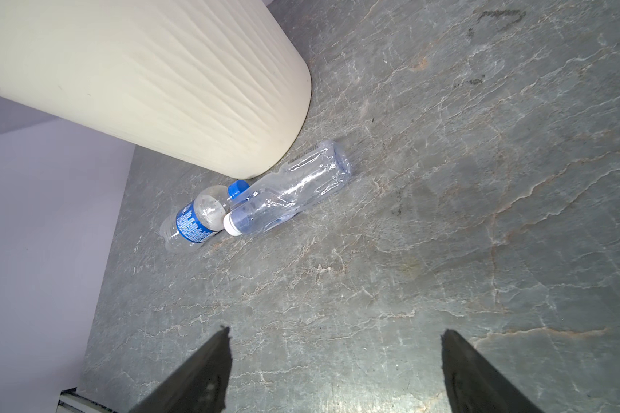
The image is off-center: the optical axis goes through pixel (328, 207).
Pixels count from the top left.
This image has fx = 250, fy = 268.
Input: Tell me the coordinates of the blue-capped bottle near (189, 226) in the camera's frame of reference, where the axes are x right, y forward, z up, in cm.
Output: (-21.2, 35.5, -3.0)
